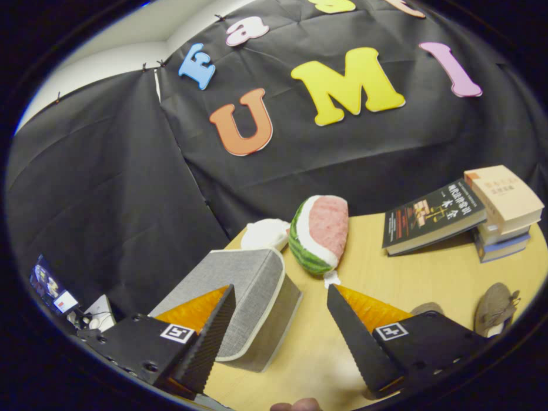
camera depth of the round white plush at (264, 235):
0.58 m
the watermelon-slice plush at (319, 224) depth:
0.46 m
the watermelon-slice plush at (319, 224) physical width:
0.14 m
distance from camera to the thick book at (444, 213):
0.33 m
